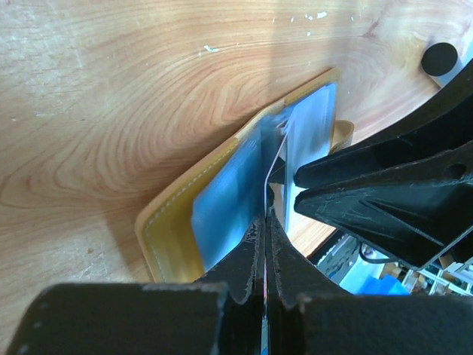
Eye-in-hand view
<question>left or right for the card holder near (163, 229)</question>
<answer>For the card holder near (163, 229), it's left.</answer>
